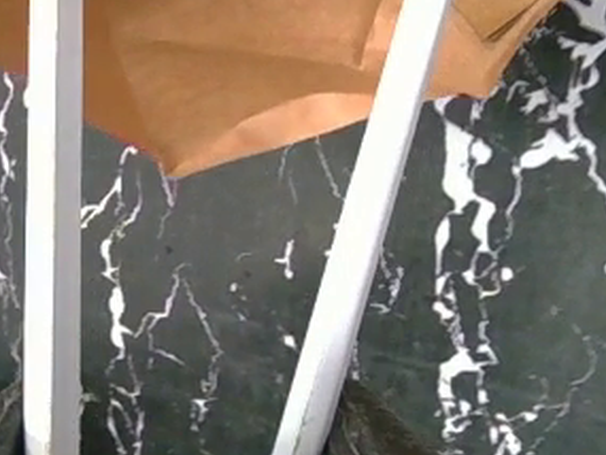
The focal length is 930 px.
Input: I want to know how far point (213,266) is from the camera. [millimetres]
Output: roughly 398 mm
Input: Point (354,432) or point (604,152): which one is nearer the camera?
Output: point (354,432)
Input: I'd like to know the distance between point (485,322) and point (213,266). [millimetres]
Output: roughly 123 mm
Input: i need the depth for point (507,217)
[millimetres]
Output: roughly 326 mm
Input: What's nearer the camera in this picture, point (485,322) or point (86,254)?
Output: point (485,322)
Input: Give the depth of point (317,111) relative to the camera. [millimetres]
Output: roughly 206 mm
